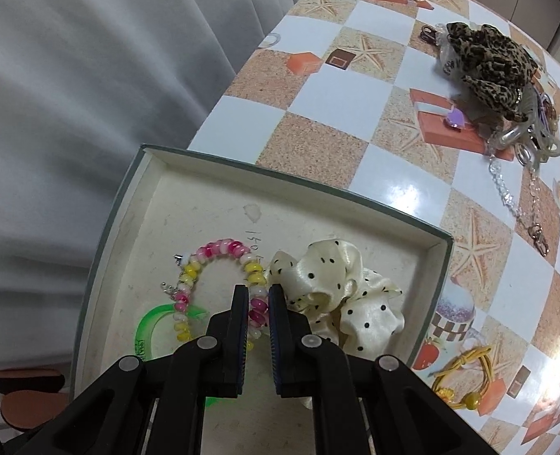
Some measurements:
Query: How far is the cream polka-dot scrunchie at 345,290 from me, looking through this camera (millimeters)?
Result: 121 mm.
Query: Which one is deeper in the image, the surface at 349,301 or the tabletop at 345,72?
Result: the tabletop at 345,72
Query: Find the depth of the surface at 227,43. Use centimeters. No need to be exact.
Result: Roughly 40 cm.
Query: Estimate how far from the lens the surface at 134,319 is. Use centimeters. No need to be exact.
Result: It's 17 cm away.
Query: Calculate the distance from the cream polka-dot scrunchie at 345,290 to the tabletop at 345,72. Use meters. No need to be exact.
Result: Just about 0.17 m.
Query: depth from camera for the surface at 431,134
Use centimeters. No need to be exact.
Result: Maybe 16 cm.
